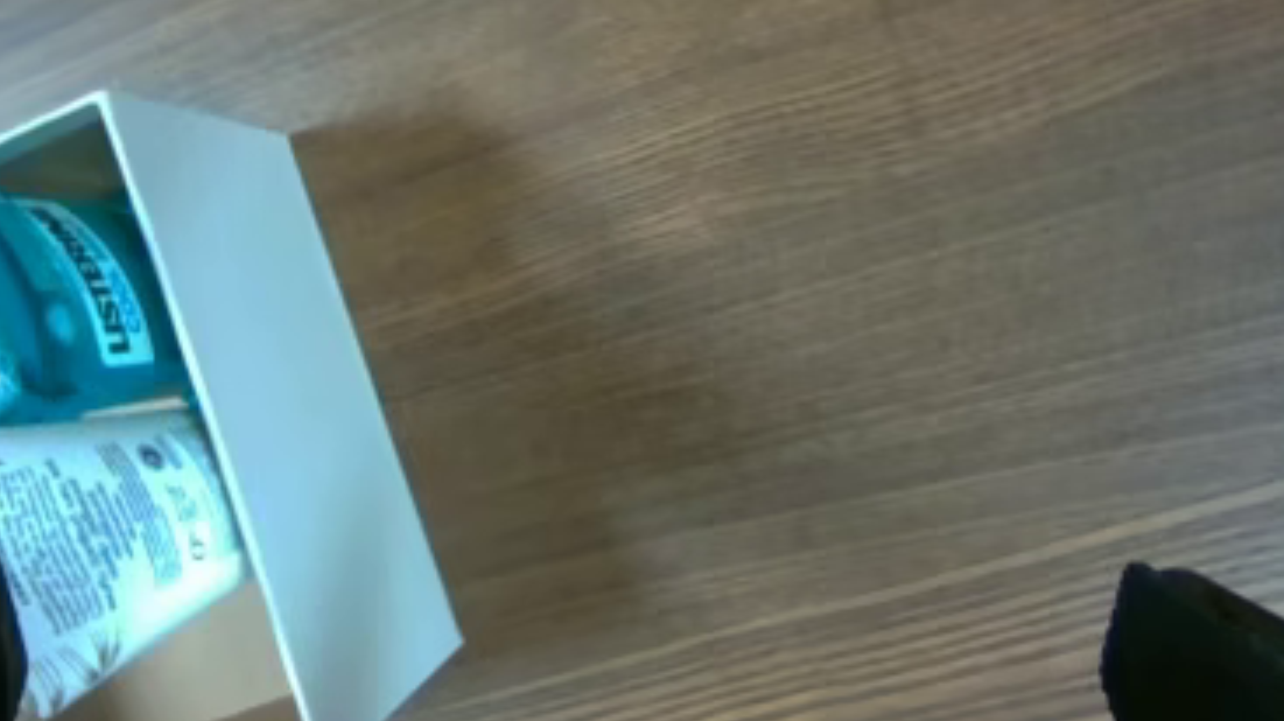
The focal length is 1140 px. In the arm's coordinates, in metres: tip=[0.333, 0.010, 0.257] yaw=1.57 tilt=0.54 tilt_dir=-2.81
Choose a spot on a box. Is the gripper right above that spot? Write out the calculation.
Box: at (309, 631)
Going straight down, the gripper lands at: (760, 378)
Gap right in the picture ≈ -0.110 m
Gap up in the picture ≈ -0.060 m
Picture right, in the arm's axes = (cos(yaw), sin(yaw)) = (cos(1.57), sin(1.57)) = (0.001, 1.000)
Picture up, in the arm's axes = (-sin(yaw), cos(yaw)) = (-1.000, 0.001)
Move = gap right × picture right + gap up × picture up = -0.110 × (0.001, 1.000) + (-0.060) × (-1.000, 0.001) = (0.060, -0.110) m
Target = tip + move = (0.333, 0.010) + (0.060, -0.110) = (0.393, -0.100) m
Distance to move = √(0.060² + (-0.110)²) = 0.125 m
Lined up (within 0.02 m)? 0.125 ≥ 0.02, so no
